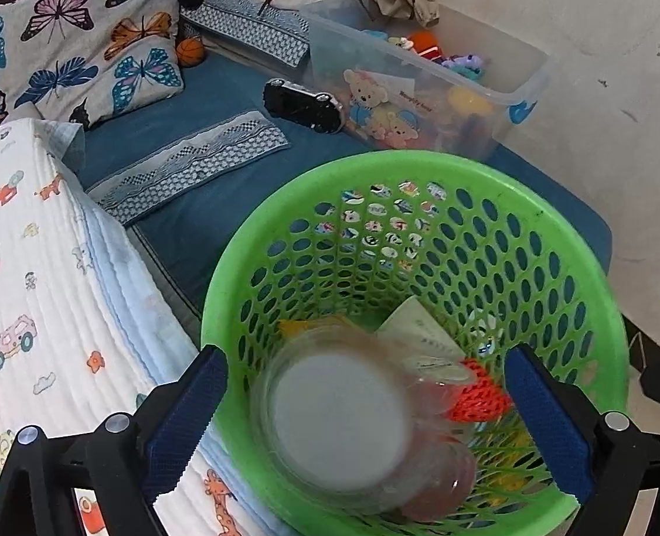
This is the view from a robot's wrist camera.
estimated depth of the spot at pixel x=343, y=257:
31.1 cm.
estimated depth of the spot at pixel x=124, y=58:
71.8 cm.
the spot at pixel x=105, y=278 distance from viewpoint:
19.5 cm.
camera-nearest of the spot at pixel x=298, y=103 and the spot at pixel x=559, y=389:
The spot at pixel x=559, y=389.
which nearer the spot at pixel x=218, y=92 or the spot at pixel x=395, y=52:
The spot at pixel x=395, y=52.
